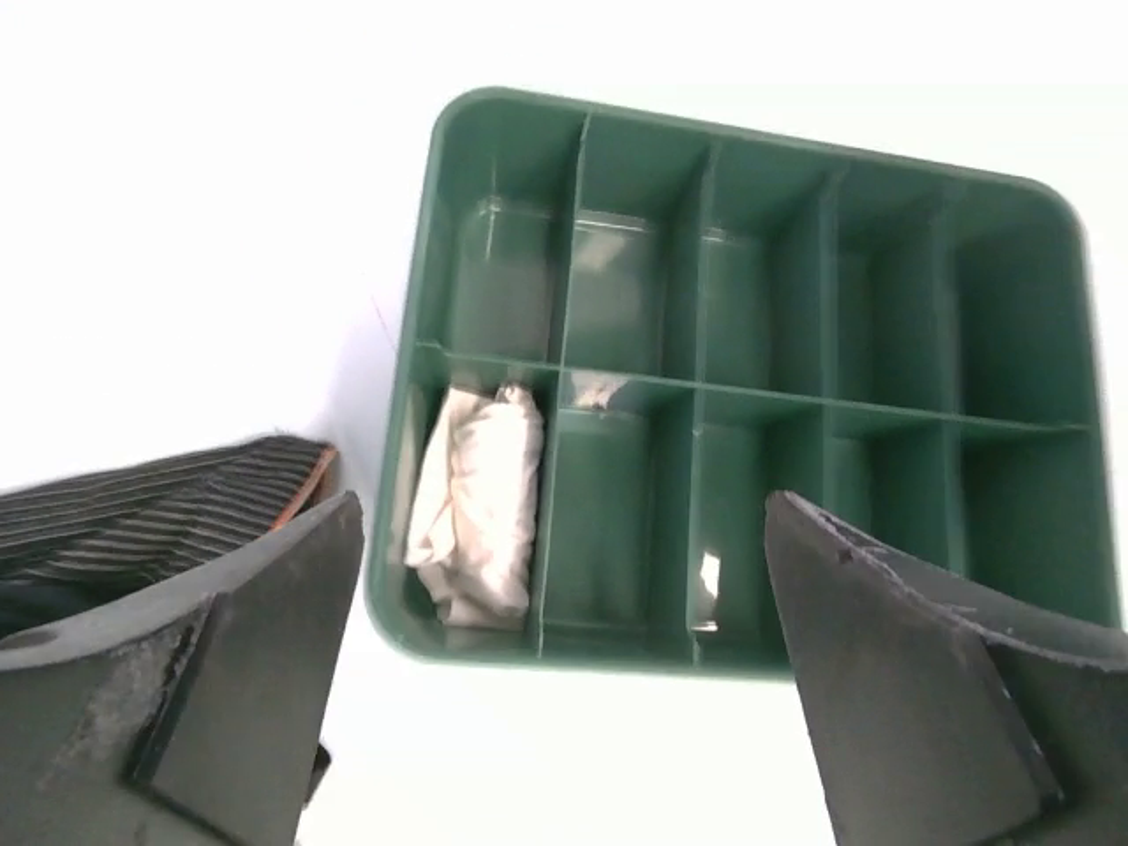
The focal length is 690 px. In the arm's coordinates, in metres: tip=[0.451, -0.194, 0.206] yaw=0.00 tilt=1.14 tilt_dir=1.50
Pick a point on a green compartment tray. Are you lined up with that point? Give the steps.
Green compartment tray: at (737, 316)
Where the gripper would land, going straight down: (516, 559)
Gap right in the picture ≈ 0.121 m
Gap up in the picture ≈ 0.134 m
Picture right, in the arm's axes = (cos(yaw), sin(yaw)) = (cos(0.00), sin(0.00)) = (1.000, 0.000)
Picture up, in the arm's axes = (-sin(yaw), cos(yaw)) = (0.000, 1.000)
Move = gap right × picture right + gap up × picture up = 0.121 × (1.000, 0.000) + 0.134 × (0.000, 1.000) = (0.121, 0.134) m
Goal = tip + move = (0.451, -0.194) + (0.121, 0.134) = (0.572, -0.060) m
Length of the move = √(0.121² + 0.134²) = 0.181 m
Lined up (within 0.02 m)? 0.181 ≥ 0.02, so no
